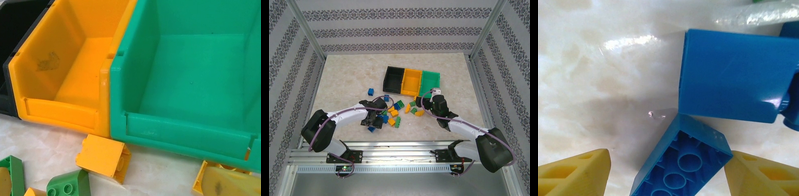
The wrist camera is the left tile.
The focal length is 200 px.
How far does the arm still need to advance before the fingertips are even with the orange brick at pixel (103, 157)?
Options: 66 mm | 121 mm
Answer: 66 mm
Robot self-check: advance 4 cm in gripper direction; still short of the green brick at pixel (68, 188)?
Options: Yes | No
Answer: Yes
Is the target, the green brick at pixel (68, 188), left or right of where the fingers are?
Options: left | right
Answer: left
